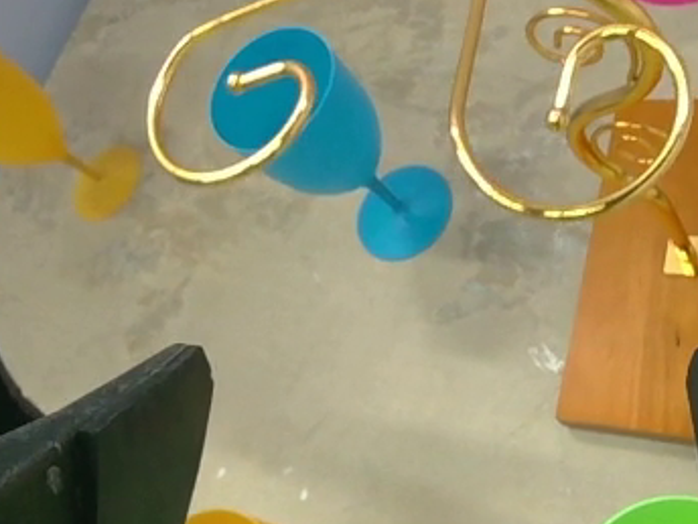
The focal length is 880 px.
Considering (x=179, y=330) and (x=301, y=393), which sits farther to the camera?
(x=179, y=330)

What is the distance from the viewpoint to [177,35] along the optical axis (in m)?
0.854

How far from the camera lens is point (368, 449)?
22.37 inches

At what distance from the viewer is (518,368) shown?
0.537 metres

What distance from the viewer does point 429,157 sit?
641mm

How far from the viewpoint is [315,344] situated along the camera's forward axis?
2.046 ft

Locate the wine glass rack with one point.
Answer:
(692, 254)

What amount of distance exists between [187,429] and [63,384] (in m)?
0.631

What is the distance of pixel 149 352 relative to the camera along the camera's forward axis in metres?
0.701

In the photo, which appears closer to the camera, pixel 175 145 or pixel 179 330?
pixel 179 330

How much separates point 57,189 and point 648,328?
22.52 inches

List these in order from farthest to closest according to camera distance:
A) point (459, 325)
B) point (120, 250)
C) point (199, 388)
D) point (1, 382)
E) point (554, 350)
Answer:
point (120, 250) > point (459, 325) > point (554, 350) > point (1, 382) > point (199, 388)

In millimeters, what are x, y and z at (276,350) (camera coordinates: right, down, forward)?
(-49, 63, 639)

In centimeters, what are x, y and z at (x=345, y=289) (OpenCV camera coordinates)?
(0.0, 1.9, 62.9)

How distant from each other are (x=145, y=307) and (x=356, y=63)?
0.257 meters

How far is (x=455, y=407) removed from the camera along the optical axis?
54.8 cm

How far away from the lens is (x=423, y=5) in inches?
27.88

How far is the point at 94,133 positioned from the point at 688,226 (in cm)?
56.9
